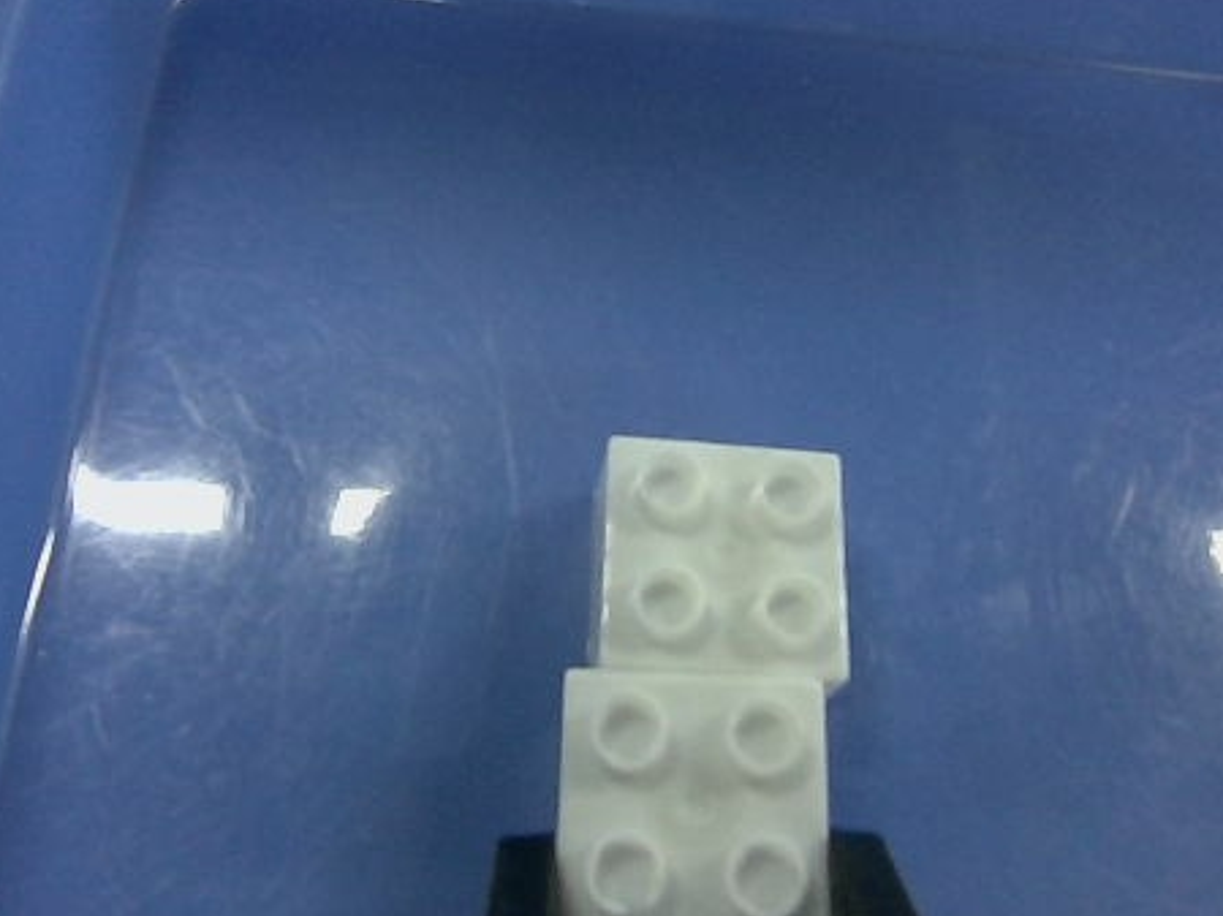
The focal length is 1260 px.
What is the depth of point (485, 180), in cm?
21.1
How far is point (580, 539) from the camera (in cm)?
18.7
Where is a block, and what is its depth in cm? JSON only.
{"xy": [688, 838], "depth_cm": 14.6}
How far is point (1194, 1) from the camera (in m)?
0.23
